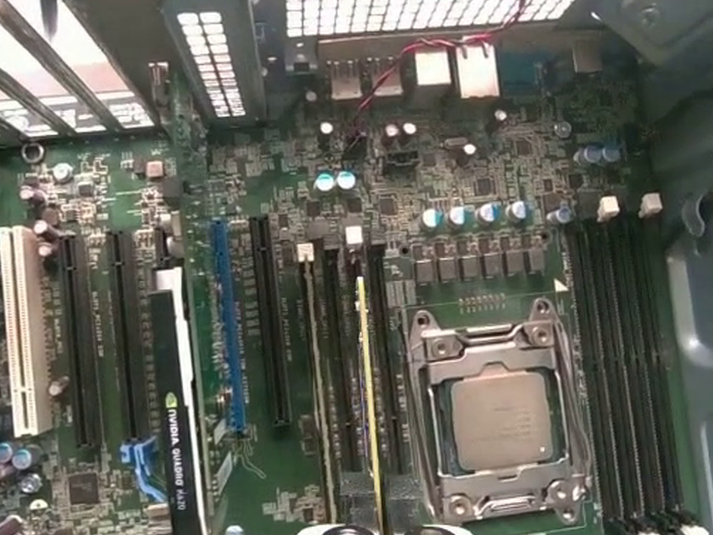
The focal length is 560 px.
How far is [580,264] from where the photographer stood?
0.26 meters

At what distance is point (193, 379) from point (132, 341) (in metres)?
0.08

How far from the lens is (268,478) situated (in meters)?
0.24

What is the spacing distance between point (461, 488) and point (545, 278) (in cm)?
10.2

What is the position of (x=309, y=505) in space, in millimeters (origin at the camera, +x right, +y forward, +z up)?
(-20, 242, -104)

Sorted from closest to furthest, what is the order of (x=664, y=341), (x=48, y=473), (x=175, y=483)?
1. (x=175, y=483)
2. (x=48, y=473)
3. (x=664, y=341)

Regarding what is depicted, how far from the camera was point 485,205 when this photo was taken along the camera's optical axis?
0.25 metres

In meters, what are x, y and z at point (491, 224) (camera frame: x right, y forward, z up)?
(0.062, 0.261, 0.019)

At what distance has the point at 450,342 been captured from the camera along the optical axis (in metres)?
0.25

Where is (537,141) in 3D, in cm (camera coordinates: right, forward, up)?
(8.5, 26.8, 5.9)

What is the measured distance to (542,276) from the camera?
0.26m

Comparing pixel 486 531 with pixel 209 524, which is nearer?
pixel 209 524

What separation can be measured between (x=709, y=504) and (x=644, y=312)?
91 mm

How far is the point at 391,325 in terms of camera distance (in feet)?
0.83

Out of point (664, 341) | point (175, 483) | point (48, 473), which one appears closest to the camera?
point (175, 483)

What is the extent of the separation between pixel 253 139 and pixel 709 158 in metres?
0.20

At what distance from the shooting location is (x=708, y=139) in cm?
23.7

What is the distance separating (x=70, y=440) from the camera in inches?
9.24

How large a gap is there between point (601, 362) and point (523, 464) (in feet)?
0.20

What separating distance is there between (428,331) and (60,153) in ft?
0.59

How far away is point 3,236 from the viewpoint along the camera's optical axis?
0.23 metres

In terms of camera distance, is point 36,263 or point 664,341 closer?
point 36,263
